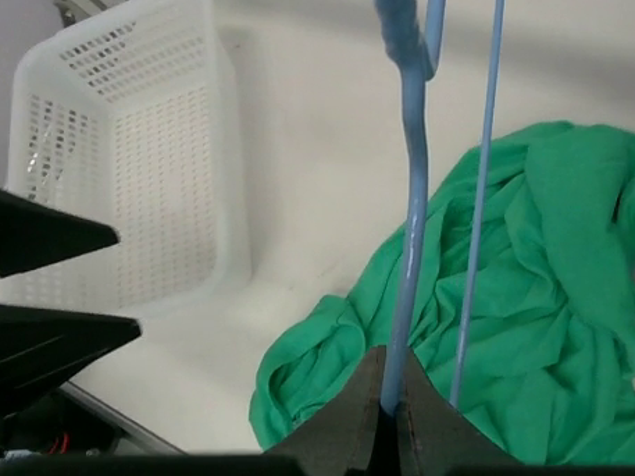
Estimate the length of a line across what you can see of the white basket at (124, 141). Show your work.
Physical size ≈ 24.8 cm
Edges: (10, 159), (240, 142)
Apparent size = √((240 − 10)² + (159 − 142)²) = 231 px
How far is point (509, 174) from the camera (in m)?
0.478
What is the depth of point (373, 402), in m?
0.101
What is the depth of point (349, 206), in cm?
56.5
